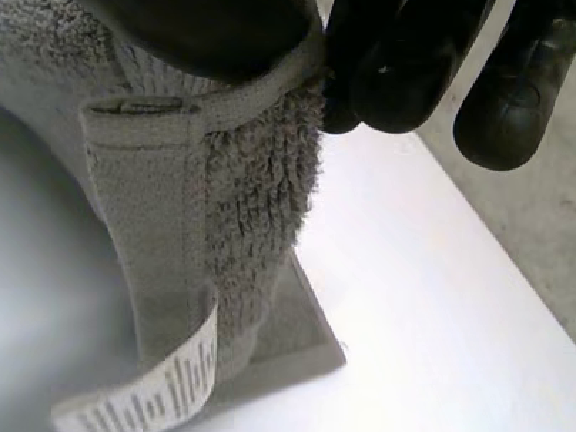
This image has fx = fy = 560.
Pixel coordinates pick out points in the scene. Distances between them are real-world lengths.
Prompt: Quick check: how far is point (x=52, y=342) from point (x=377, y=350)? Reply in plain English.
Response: Around 26.1 centimetres, point to point.

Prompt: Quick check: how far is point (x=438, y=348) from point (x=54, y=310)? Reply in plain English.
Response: Around 35.1 centimetres, point to point.

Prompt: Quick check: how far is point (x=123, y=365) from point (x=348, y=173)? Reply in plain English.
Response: Around 34.5 centimetres, point to point.

